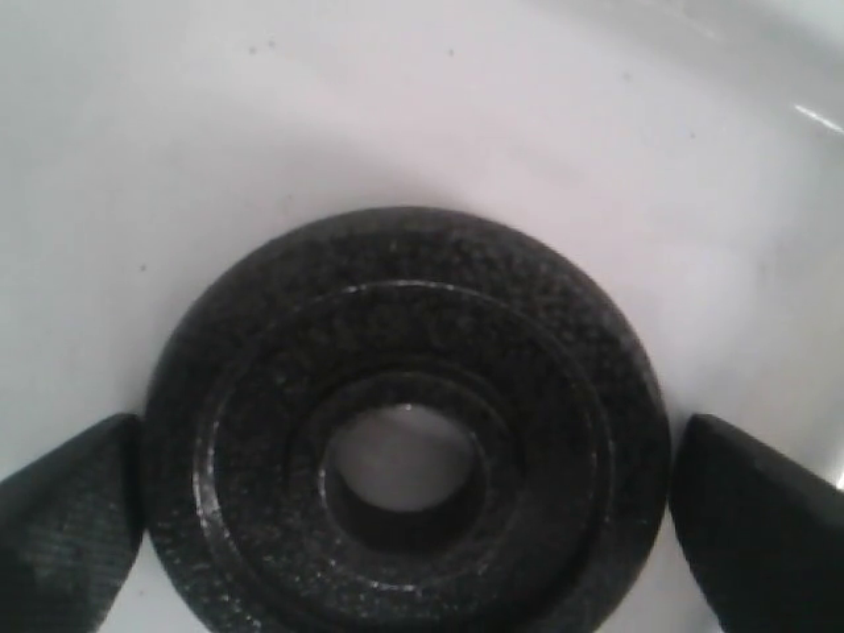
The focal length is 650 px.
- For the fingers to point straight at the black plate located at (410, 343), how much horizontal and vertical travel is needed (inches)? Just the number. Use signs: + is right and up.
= 0.0, 1.1
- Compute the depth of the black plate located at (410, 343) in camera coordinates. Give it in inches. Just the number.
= 4.0
